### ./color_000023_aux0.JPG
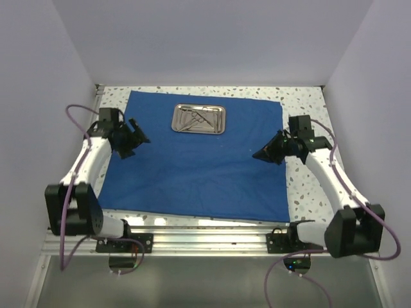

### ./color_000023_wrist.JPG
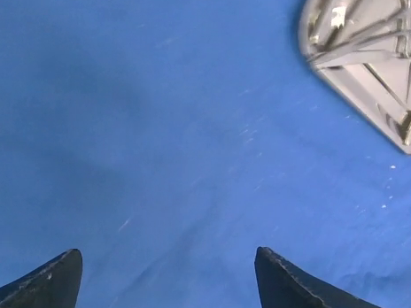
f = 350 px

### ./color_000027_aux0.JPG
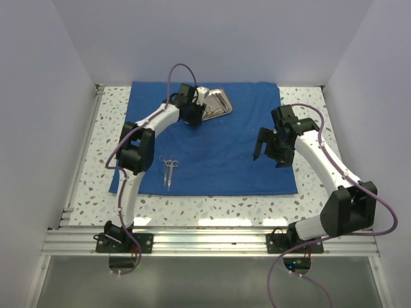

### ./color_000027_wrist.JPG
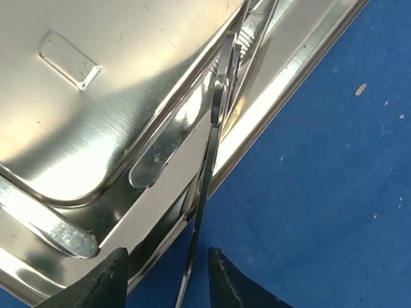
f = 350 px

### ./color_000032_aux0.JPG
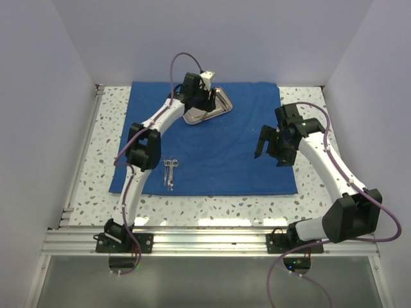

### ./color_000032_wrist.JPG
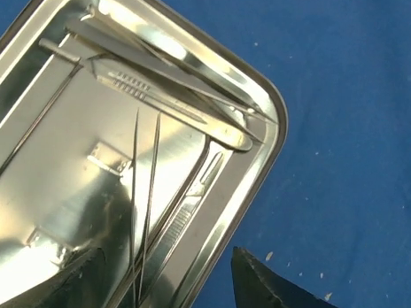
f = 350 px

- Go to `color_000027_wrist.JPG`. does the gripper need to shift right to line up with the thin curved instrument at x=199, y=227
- yes
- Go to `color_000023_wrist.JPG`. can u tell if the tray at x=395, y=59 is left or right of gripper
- right
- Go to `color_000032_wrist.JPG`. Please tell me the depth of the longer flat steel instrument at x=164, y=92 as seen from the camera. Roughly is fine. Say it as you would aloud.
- twenty centimetres
